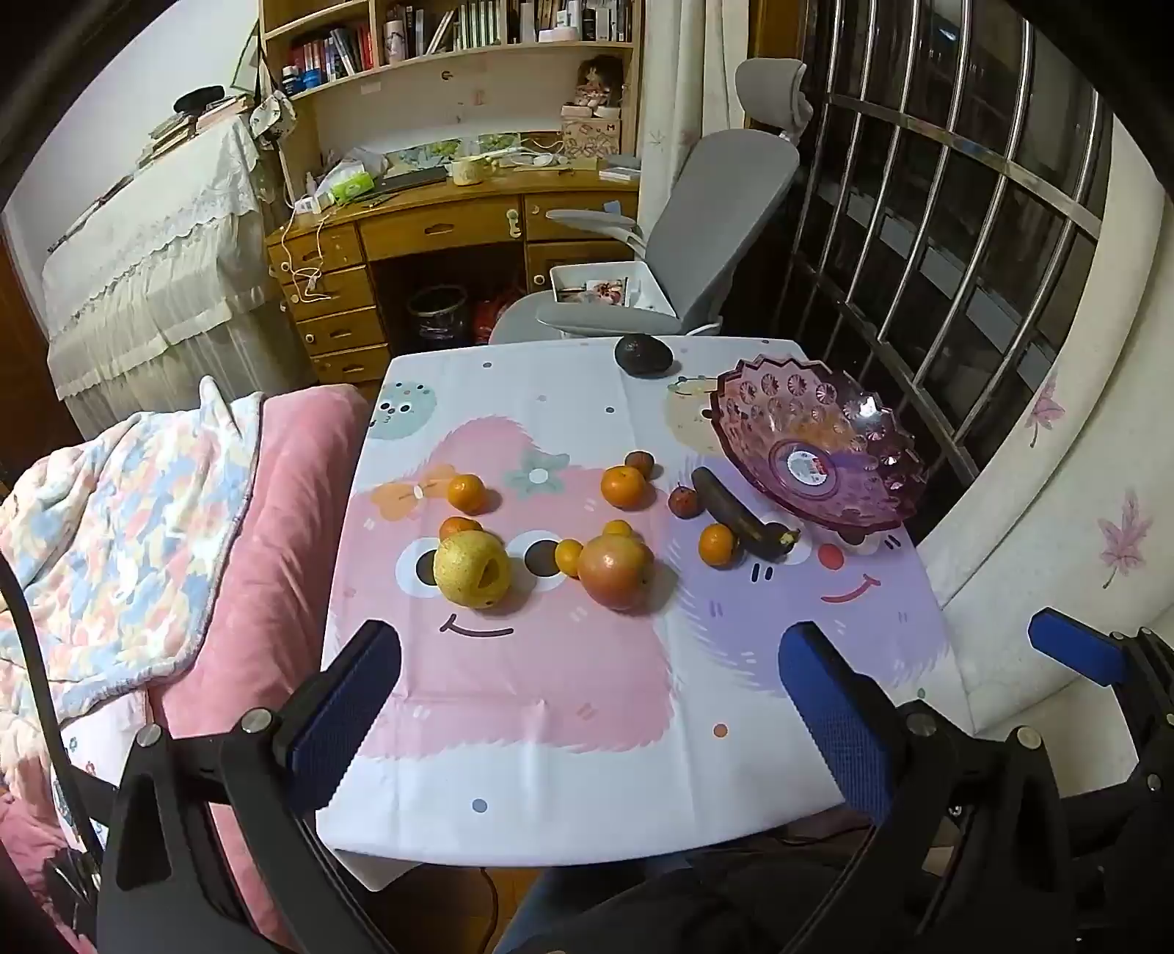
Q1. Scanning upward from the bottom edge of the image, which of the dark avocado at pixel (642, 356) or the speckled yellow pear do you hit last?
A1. the dark avocado

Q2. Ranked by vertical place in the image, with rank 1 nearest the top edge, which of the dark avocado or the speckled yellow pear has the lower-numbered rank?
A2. the dark avocado

